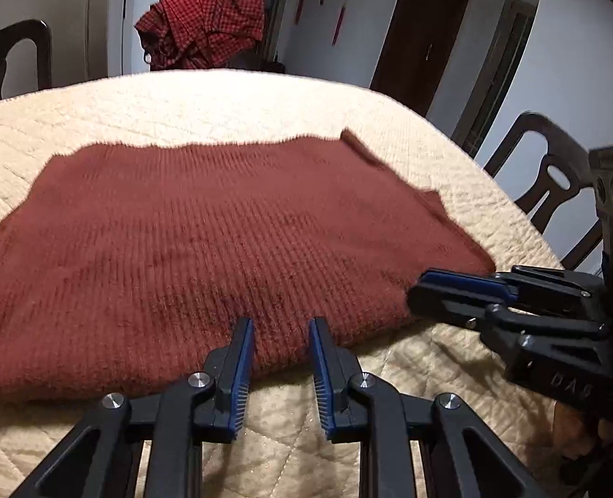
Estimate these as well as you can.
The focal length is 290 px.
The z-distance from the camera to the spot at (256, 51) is 297.7 centimeters.
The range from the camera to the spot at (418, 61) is 222.0 centimeters.
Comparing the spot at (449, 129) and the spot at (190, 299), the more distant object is the spot at (449, 129).
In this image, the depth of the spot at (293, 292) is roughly 14.3 centimeters.
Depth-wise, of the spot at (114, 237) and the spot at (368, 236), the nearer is the spot at (114, 237).
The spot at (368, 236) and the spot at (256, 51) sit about 378.5 centimeters from each other.
